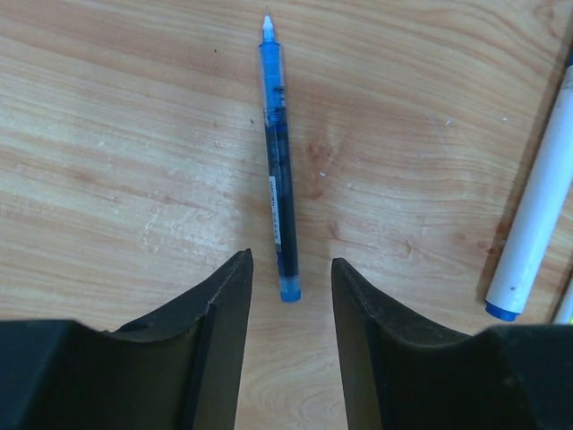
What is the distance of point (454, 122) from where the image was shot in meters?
0.153

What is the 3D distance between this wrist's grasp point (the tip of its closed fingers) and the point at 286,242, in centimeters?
1.0

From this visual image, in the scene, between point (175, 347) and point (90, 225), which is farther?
point (90, 225)

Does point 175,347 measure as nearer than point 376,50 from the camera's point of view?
Yes

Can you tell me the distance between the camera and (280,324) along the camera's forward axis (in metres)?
0.170

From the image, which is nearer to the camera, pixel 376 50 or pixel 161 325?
pixel 161 325

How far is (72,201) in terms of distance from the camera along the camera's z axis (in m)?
0.156

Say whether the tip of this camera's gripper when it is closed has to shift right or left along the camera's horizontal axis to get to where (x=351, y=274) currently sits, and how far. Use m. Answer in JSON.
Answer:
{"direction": "right", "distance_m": 0.020}

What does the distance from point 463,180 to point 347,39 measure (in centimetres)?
8.0

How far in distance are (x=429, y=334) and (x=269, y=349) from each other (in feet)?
0.388

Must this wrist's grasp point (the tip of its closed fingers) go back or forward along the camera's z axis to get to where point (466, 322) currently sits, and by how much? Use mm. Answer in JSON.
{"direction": "forward", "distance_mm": 23}

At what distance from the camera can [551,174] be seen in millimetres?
145

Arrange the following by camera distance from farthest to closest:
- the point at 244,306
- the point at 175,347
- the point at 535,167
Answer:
1. the point at 535,167
2. the point at 244,306
3. the point at 175,347

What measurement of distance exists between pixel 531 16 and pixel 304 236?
0.437ft

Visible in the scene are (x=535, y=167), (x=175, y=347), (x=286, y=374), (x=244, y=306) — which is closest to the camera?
(x=175, y=347)

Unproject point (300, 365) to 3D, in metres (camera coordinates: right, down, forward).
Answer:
(0.004, 0.074, 0.175)

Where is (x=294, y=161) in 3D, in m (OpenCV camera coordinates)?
(0.001, -0.025, 0.155)

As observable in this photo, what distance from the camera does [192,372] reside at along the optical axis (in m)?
0.065

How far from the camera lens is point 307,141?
0.503 ft

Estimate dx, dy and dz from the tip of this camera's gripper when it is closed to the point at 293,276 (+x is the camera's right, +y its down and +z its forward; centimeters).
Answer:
(0.1, 0.8, 1.0)

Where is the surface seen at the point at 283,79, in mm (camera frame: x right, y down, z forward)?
(-4, -58, 145)

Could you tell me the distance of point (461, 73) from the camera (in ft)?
0.488

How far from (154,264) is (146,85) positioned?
8.0cm

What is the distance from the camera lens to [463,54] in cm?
14.7

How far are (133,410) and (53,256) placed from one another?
0.470 ft

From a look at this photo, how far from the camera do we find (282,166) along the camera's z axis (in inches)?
5.85

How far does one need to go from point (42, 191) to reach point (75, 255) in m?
0.032
